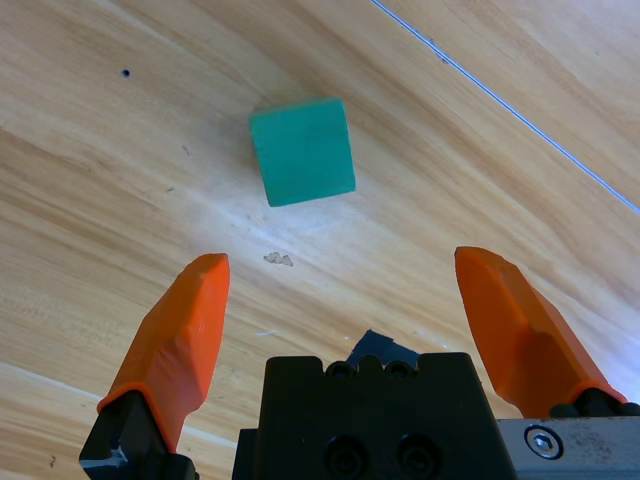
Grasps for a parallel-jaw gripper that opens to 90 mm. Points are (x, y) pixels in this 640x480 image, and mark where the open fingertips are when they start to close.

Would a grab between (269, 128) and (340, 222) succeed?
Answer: No

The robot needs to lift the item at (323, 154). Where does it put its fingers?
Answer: [[238, 158], [362, 131]]

